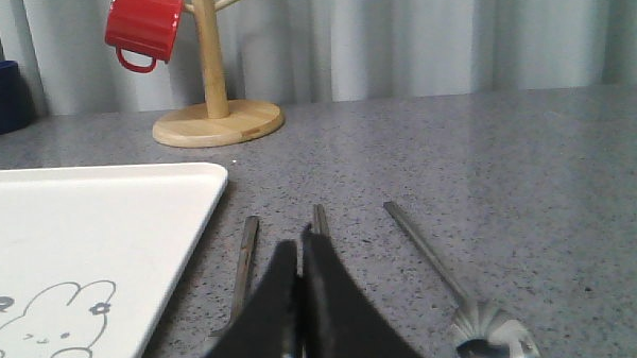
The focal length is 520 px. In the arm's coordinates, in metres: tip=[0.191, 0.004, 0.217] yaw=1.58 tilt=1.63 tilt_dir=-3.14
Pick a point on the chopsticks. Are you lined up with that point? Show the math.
Chopsticks: at (245, 252)
Where the gripper would land if lowered straight down: below the image
Error right in the image ≈ -0.046 m
Error up in the image ≈ 0.199 m
Image right, in the arm's axes = (cos(yaw), sin(yaw)) = (cos(1.58), sin(1.58)) = (-0.009, 1.000)
Image up, in the arm's axes = (-sin(yaw), cos(yaw)) = (-1.000, -0.009)
Move = error right * image right + error up * image up = -0.046 * (-0.009, 1.000) + 0.199 * (-1.000, -0.009) = (-0.199, -0.048) m
Goal = tip + move = (0.191, 0.004) + (-0.199, -0.048) = (-0.008, -0.044) m
Distance to move = sqrt((-0.199)^2 + (-0.048)^2) = 0.205 m
Lined up (within 0.02 m)? 0.205 >= 0.02, so no
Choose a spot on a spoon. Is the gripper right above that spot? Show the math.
Spoon: at (488, 352)
Where the gripper would land if lowered straight down: below the image
Error right in the image ≈ 0.074 m
Error up in the image ≈ 0.095 m
Image right, in the arm's axes = (cos(yaw), sin(yaw)) = (cos(1.58), sin(1.58)) = (-0.009, 1.000)
Image up, in the arm's axes = (-sin(yaw), cos(yaw)) = (-1.000, -0.009)
Move = error right * image right + error up * image up = 0.074 * (-0.009, 1.000) + 0.095 * (-1.000, -0.009) = (-0.096, 0.073) m
Goal = tip + move = (0.191, 0.004) + (-0.096, 0.073) = (0.095, 0.077) m
Distance to move = sqrt((-0.096)^2 + 0.073^2) = 0.121 m
Lined up (within 0.02 m)? 0.121 >= 0.02, so no
